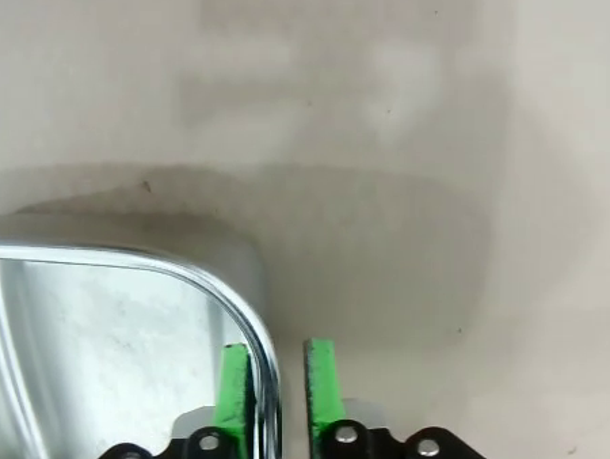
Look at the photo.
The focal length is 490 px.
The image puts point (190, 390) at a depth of 17 cm.
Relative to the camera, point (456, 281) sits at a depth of 15 cm.
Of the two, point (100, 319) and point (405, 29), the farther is point (100, 319).
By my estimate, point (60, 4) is 13 cm from the camera.
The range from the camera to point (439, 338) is 16 cm.
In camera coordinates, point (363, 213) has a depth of 15 cm.
